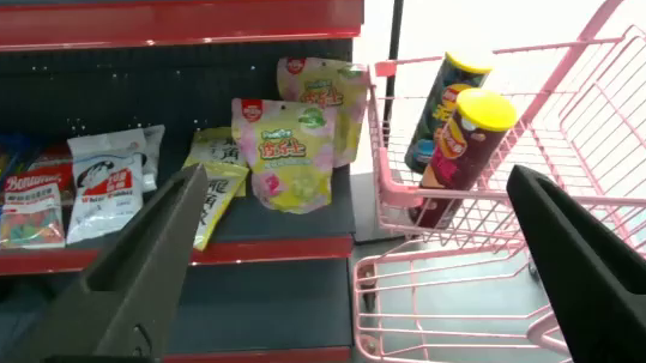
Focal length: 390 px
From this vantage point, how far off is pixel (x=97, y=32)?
38.9 cm
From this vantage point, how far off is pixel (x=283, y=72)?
72.6 cm
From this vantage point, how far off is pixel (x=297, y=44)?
72.8 cm
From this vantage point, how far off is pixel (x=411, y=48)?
215.9 cm
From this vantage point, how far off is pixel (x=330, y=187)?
70.6 cm
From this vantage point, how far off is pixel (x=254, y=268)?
106.8 cm
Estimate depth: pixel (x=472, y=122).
42.9 cm
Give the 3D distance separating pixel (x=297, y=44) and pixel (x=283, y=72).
5.7 cm
